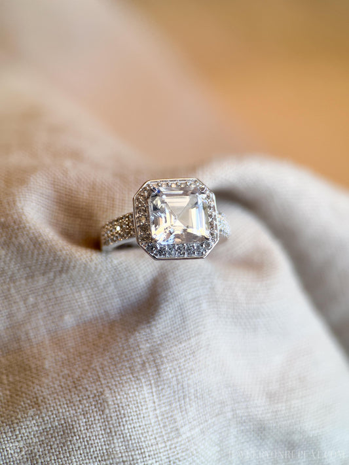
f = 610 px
**Question:** More than 0.79 inches wide: is that true of the clear square gemstone located at (179, 215)? True or false?
**Answer:** False

**Question:** How much jaw opening does the prong setting located at (179, 242) require?
**Answer:** ~0.5 inches

